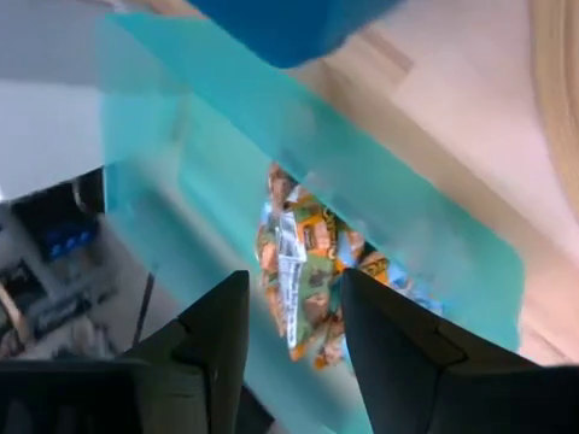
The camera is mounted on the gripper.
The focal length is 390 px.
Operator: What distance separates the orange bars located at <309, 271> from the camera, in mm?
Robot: The distance between the lens and the orange bars located at <309, 271> is 230 mm.
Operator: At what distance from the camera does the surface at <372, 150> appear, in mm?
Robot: In this image, the depth of the surface at <372, 150> is roughly 195 mm.
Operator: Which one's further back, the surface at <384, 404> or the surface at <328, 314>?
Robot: Between the surface at <384, 404> and the surface at <328, 314>, the object deeper in the scene is the surface at <328, 314>.
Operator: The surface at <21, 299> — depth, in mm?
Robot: The camera depth at the surface at <21, 299> is 3163 mm.
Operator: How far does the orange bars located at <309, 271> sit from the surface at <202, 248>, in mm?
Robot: The segment joining the surface at <202, 248> and the orange bars located at <309, 271> has a length of 144 mm.
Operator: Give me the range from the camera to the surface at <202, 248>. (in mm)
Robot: From where the picture was taken, the surface at <202, 248> is about 342 mm away.
